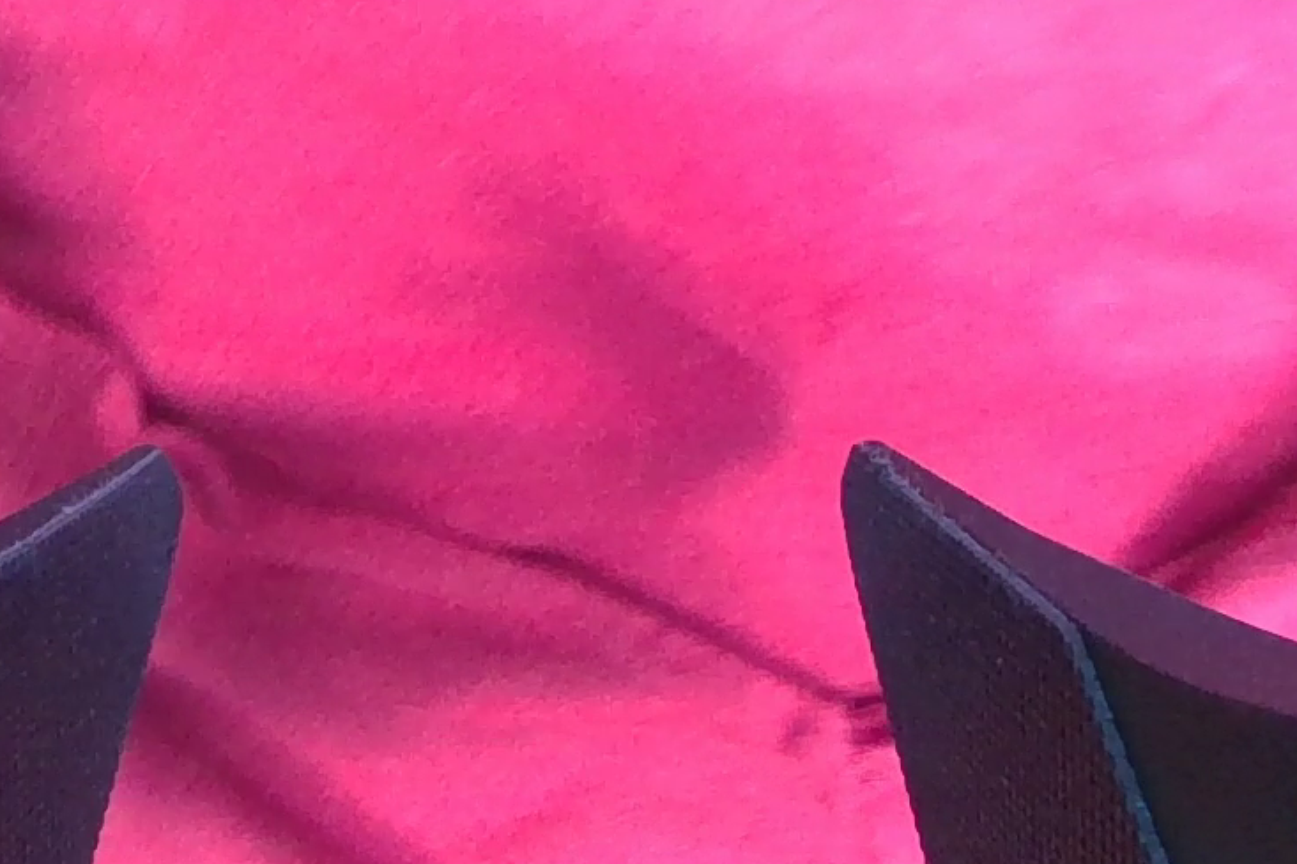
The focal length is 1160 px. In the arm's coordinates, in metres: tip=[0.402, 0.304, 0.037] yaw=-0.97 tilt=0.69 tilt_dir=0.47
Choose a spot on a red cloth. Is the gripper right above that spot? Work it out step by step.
Red cloth: pixel (499, 103)
Going straight down, the gripper lands at: (498, 432)
Error right in the picture ≈ 0.001 m
Error up in the picture ≈ 0.048 m
Picture right, in the arm's axes = (cos(yaw), sin(yaw)) = (cos(-0.97), sin(-0.97)) = (0.565, -0.825)
Picture up, in the arm's axes = (-sin(yaw), cos(yaw)) = (0.825, 0.565)
Move = error right · picture right + error up · picture up = 0.001 · (0.565, -0.825) + 0.048 · (0.825, 0.565) = (0.040, 0.026) m
Target = tip + move = (0.402, 0.304) + (0.040, 0.026) = (0.442, 0.330) m
Length of the move = √(0.040² + 0.026²) = 0.048 m
Lined up (within 0.02 m)? 0.048 ≥ 0.02, so no
